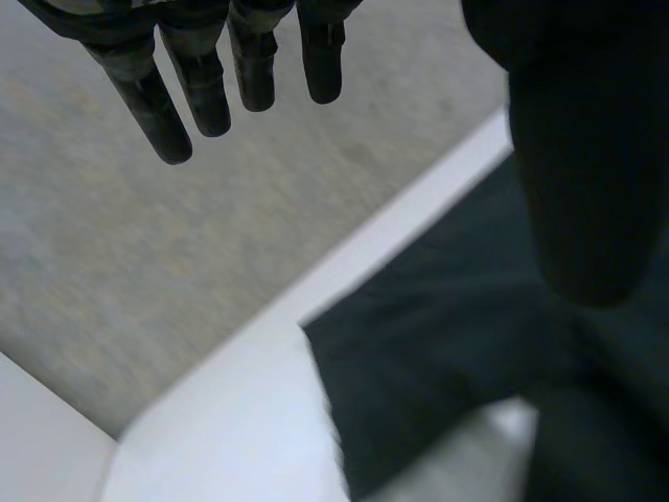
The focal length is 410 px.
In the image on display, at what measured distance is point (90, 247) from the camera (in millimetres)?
596

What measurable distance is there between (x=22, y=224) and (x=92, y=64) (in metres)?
0.241

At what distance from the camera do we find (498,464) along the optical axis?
23.6 centimetres

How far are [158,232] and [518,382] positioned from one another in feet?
1.756

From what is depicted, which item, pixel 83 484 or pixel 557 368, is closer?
pixel 557 368

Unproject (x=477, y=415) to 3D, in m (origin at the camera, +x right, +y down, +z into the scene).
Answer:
(0.095, 0.108, 0.272)

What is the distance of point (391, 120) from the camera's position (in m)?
0.695

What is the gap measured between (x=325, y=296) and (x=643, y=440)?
411 millimetres

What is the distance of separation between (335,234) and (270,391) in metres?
0.314

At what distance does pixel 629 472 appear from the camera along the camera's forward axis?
195 mm

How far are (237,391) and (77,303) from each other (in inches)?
11.54

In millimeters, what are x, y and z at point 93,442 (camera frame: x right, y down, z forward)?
(-356, 278, 599)

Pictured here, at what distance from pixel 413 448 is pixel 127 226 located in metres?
0.516

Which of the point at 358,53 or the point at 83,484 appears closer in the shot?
the point at 83,484

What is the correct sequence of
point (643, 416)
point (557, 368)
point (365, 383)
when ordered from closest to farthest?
1. point (643, 416)
2. point (557, 368)
3. point (365, 383)

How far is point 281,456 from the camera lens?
0.358 metres

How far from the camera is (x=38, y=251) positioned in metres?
0.577

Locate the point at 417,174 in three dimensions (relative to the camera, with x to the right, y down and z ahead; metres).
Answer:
(0.146, -0.143, 0.728)

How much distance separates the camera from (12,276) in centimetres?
57.4

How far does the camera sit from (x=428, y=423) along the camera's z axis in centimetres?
29.2

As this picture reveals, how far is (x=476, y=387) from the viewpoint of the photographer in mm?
288

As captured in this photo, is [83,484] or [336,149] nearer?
[83,484]

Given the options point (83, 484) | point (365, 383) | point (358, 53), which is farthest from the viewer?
point (358, 53)
